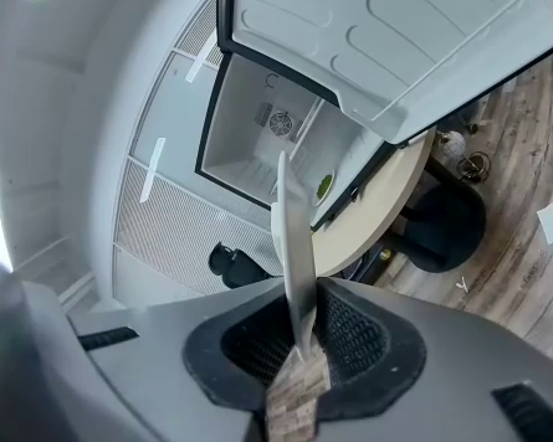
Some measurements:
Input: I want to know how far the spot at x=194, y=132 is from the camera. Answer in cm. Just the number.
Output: 151.1
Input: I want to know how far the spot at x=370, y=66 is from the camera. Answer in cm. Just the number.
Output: 20.9
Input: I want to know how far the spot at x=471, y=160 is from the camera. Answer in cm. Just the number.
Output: 70.1
